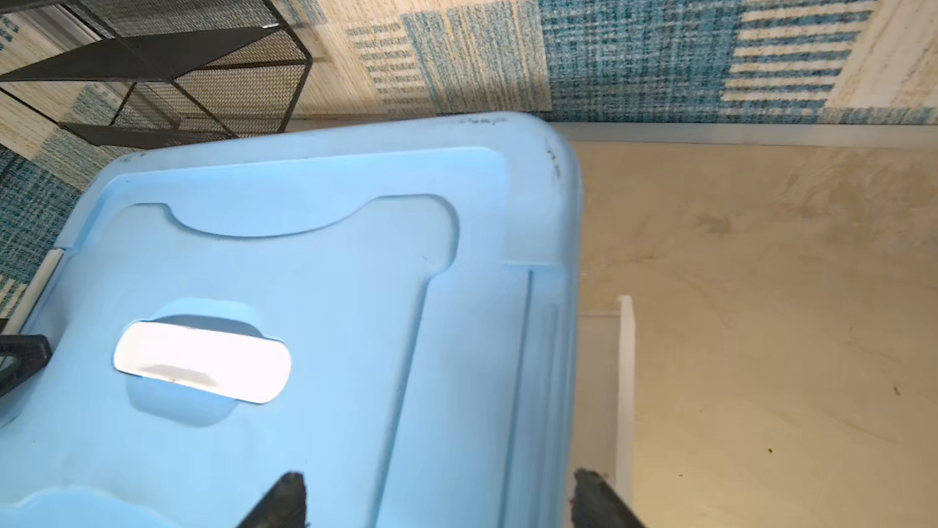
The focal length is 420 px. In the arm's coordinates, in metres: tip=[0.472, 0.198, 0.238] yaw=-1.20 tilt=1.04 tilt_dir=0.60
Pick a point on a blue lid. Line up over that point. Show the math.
Blue lid: pixel (386, 243)
Spot straight below the gripper: (479, 507)
Error right in the picture ≈ -0.033 m
Error up in the picture ≈ 0.091 m
Picture right, in the arm's axes = (cos(yaw), sin(yaw)) = (cos(-1.20), sin(-1.20)) = (0.362, -0.932)
Picture up, in the arm's axes = (-sin(yaw), cos(yaw)) = (0.932, 0.362)
Move = error right × picture right + error up × picture up = -0.033 × (0.362, -0.932) + 0.091 × (0.932, 0.362) = (0.073, 0.064) m
Target = tip + move = (0.472, 0.198) + (0.073, 0.064) = (0.545, 0.262) m
Distance to move = √(0.073² + 0.064²) = 0.097 m
Lined up before the move (within 0.02 m)? 0.097 ≥ 0.02, so no
